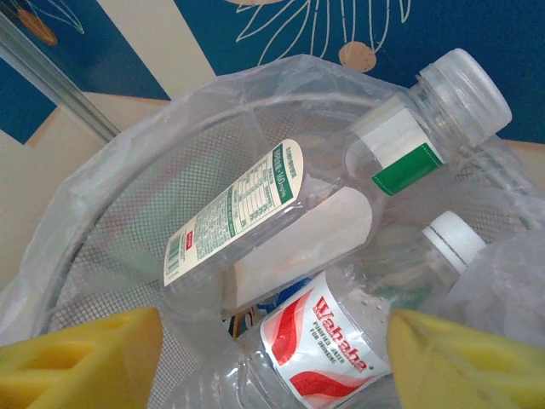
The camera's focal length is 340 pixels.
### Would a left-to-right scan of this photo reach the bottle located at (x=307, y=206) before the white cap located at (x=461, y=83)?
Yes

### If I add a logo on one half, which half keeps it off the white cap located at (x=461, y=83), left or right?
Left

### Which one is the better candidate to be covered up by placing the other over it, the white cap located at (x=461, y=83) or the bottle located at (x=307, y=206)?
The white cap

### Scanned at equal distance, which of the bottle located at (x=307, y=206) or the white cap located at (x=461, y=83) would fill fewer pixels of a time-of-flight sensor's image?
The white cap

